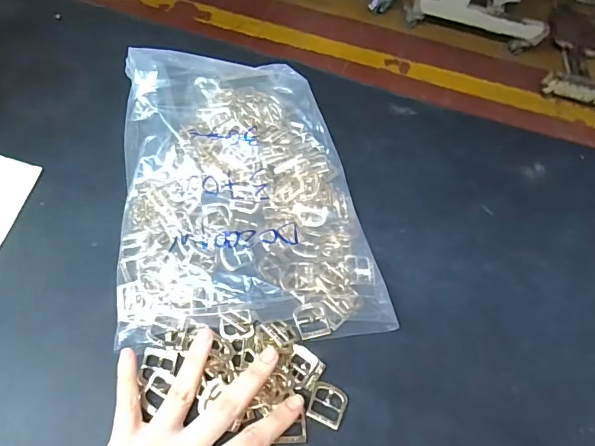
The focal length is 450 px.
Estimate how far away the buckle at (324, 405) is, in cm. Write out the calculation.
Opposite edges: (333, 384), (319, 422)
Physical size ≈ 2.8 cm
Size in the image = sqrt((333 - 319)^2 + (422 - 384)^2) = 40 px
Depth = focal length * physical size / size in the image = 450 * 2.8 / 40 = 31.5 cm
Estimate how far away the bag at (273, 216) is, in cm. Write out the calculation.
Opposite edges: (136, 47), (136, 349)
Physical size ≈ 26.2 cm
Size in the image = 349 - 47 = 302 px
Depth = focal length * physical size / size in the image = 450 * 26.2 / 302 = 39.0 cm
